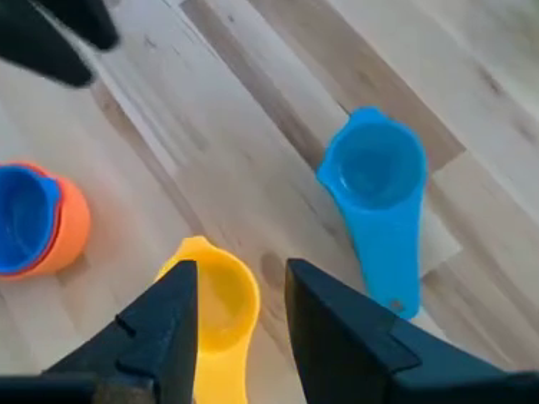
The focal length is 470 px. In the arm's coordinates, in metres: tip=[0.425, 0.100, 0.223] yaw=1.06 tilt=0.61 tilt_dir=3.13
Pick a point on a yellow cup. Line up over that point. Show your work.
Yellow cup: pixel (227, 284)
Where the gripper would land: (325, 278)
Error right in the image ≈ -0.063 m
Error up in the image ≈ -0.003 m
Image right, in the arm's axes = (cos(yaw), sin(yaw)) = (cos(1.06), sin(1.06)) = (0.489, 0.872)
Image up, in the arm's axes = (-sin(yaw), cos(yaw)) = (-0.872, 0.489)
Move = error right × image right + error up × image up = -0.063 × (0.489, 0.872) + (-0.003) × (-0.872, 0.489) = (-0.028, -0.056) m
New position = tip + move = (0.425, 0.100) + (-0.028, -0.056) = (0.397, 0.044) m
Length of the move = √((-0.028)² + (-0.056)²) = 0.063 m
Lined up before moving (within 0.02 m)? 0.063 ≥ 0.02, so no
